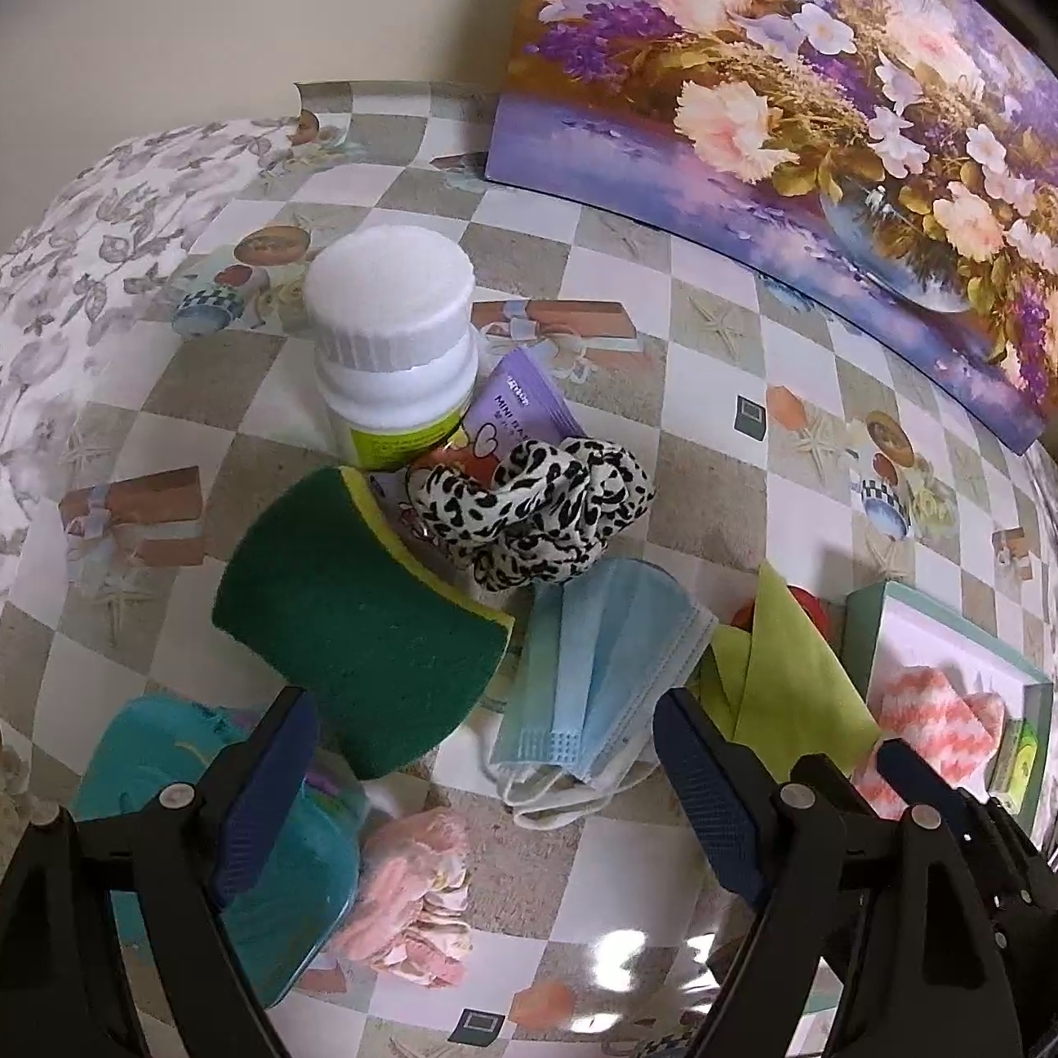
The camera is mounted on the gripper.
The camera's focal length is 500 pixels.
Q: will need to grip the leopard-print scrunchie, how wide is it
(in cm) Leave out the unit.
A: 4.3
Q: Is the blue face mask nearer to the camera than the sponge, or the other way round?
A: sponge
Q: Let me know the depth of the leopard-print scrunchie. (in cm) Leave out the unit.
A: 14.8
